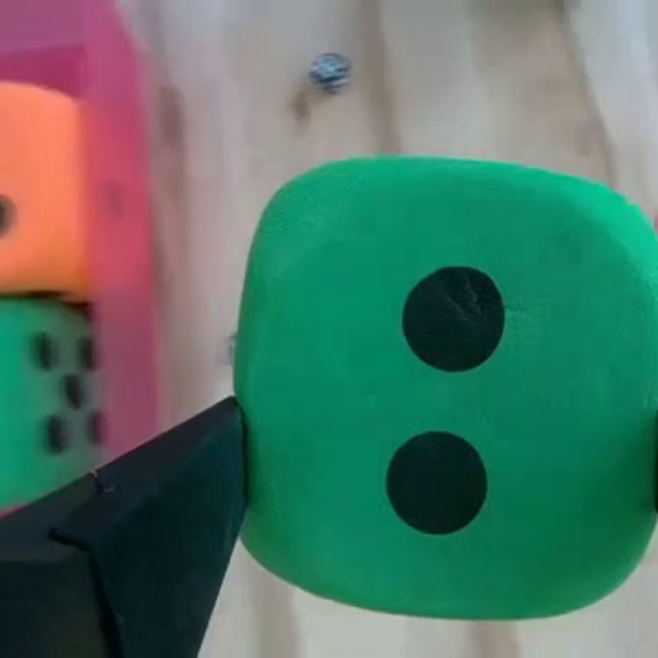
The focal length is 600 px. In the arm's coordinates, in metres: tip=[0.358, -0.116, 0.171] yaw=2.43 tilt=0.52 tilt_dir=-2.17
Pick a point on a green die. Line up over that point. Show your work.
Green die: pixel (452, 373)
Where the gripper would land: (459, 427)
Gap right in the picture ≈ -0.001 m
Gap up in the picture ≈ 0.009 m
Picture right, in the arm's axes = (cos(yaw), sin(yaw)) = (cos(2.43), sin(2.43)) = (-0.757, 0.653)
Picture up, in the arm's axes = (-sin(yaw), cos(yaw)) = (-0.653, -0.757)
Move = gap right × picture right + gap up × picture up = -0.001 × (-0.757, 0.653) + 0.009 × (-0.653, -0.757) = (-0.005, -0.007) m
Goal = tip + move = (0.358, -0.116) + (-0.005, -0.007) = (0.353, -0.123) m
Length of the move = √((-0.005)² + (-0.007)²) = 0.009 m
Lined up before moving (within 0.02 m)? 0.009 < 0.02, so yes
